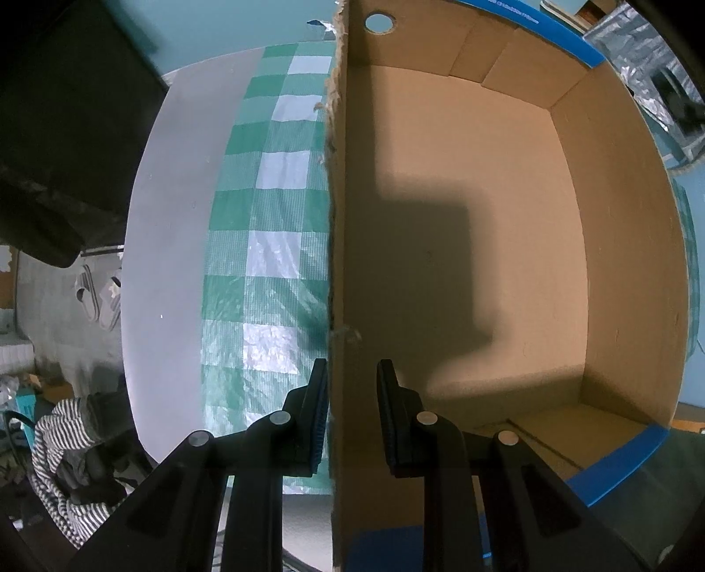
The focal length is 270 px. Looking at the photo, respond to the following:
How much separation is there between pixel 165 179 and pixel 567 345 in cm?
34.3

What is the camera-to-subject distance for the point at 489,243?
0.539 ft

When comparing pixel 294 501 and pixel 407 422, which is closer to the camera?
pixel 407 422

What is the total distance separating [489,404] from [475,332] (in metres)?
0.054

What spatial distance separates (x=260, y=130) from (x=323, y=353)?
16.2 centimetres

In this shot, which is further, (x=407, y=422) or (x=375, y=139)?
(x=375, y=139)

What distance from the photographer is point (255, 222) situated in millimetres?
159

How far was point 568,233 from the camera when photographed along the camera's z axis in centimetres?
16.9

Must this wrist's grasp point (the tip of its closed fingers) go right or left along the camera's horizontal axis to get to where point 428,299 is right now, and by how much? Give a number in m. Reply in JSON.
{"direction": "right", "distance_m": 0.047}

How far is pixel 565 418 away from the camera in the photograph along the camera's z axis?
0.464 ft

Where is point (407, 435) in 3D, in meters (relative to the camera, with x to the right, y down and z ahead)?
(0.017, 0.043, 0.073)

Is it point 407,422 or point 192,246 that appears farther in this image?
point 192,246

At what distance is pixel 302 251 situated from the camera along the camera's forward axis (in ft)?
0.527

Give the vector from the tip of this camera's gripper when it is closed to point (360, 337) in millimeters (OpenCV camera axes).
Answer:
(6, -10, 27)

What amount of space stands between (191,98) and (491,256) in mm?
278

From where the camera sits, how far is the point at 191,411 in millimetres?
152

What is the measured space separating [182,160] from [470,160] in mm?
217

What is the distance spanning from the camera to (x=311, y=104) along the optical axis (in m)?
0.165

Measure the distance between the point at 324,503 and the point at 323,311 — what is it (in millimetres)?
143

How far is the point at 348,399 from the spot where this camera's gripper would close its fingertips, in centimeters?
3.9

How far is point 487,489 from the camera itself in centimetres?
5.7

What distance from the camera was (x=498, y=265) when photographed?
0.164 m

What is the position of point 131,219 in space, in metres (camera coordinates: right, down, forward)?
(-0.172, -0.060, 0.154)

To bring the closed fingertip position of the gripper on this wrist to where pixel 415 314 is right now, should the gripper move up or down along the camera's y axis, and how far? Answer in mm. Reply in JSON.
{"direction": "up", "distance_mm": 24}

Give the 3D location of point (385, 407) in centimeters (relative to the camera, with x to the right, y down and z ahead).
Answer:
(1.2, 3.8, 8.7)
